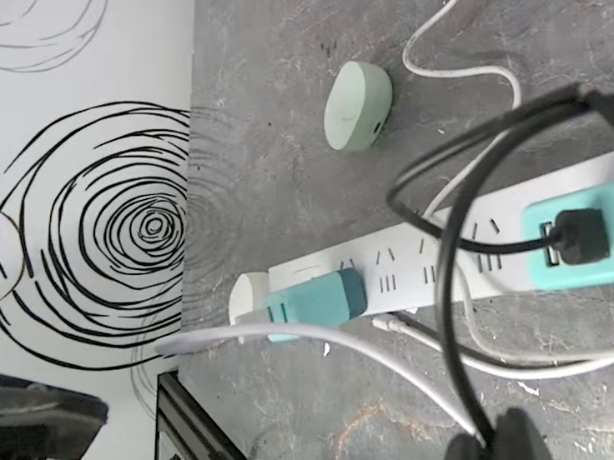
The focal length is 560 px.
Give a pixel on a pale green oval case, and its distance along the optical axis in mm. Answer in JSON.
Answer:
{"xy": [357, 104], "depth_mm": 358}

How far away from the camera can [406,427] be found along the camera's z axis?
13.44 inches

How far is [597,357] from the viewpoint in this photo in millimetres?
212

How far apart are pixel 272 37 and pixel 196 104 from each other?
17.2 cm

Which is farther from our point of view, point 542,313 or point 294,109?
point 294,109

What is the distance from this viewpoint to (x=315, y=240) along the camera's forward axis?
426 millimetres

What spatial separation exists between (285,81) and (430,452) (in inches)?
11.97

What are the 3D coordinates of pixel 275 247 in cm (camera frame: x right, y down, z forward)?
(-1.9, 1.2, 48.7)

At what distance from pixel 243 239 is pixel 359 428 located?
21.3cm

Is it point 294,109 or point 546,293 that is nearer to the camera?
point 546,293

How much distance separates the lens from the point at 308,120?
0.45m

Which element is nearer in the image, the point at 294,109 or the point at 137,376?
the point at 294,109

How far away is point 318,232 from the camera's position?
424 millimetres

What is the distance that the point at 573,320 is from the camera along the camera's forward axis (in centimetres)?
22.6

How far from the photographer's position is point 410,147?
333 millimetres

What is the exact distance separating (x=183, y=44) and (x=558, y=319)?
71.0 cm

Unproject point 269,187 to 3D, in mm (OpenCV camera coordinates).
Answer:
(-27, -35, 506)

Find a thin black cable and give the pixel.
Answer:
(446, 296)

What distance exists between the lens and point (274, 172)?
19.68 inches
